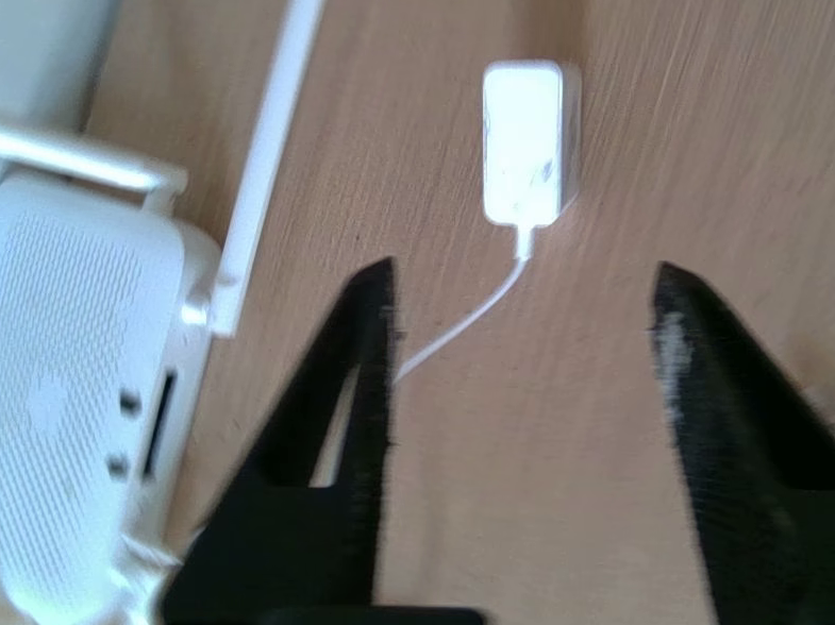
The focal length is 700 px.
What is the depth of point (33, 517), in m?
0.32
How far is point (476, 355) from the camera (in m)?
0.29
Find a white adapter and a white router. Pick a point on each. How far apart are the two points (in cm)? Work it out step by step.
White adapter: pixel (531, 87), depth ≈ 23.7 cm
White router: pixel (105, 298), depth ≈ 30.4 cm
Offset in the image plane ≈ 19.4 cm
Depth offset = 30.4 - 23.7 = 6.7 cm
Total distance = √(offset in the image plane² + depth offset²) = √(19.4² + 6.7²) = 20.5 cm
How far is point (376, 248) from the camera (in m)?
0.30
